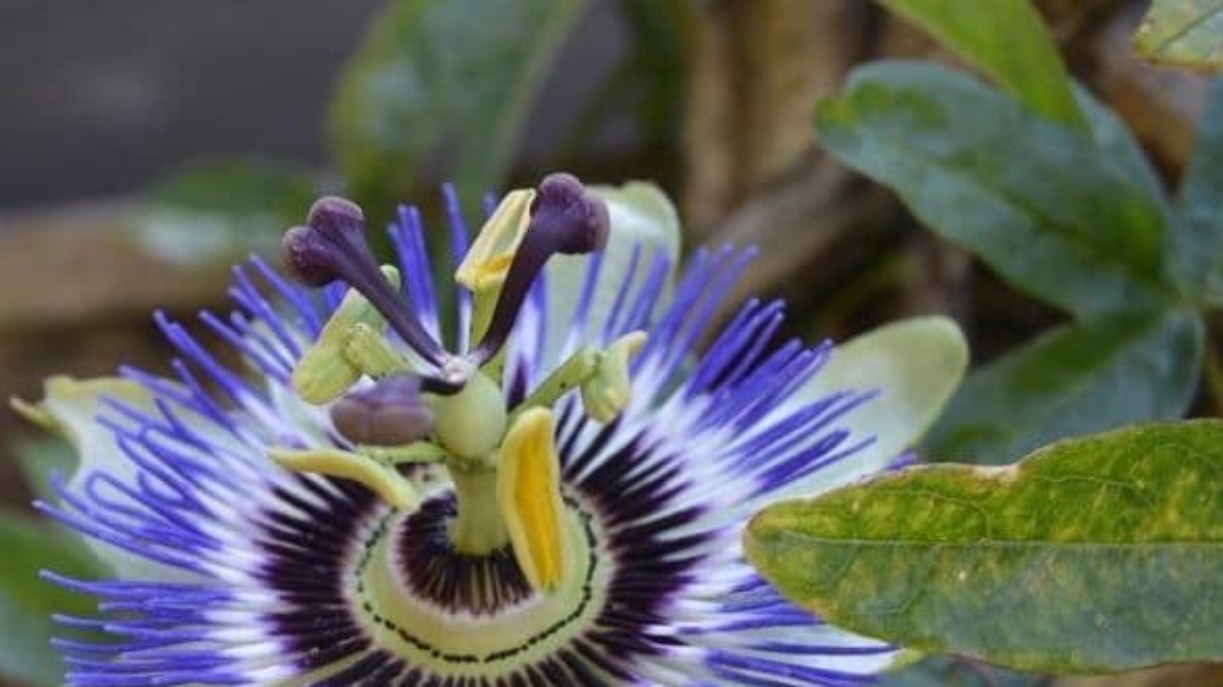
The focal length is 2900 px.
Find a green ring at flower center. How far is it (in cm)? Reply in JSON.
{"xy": [472, 617], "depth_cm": 22.2}
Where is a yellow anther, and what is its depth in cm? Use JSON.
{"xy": [536, 501], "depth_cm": 19.9}
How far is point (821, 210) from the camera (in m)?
0.277
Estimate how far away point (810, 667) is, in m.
0.204
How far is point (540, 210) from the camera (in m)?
0.202
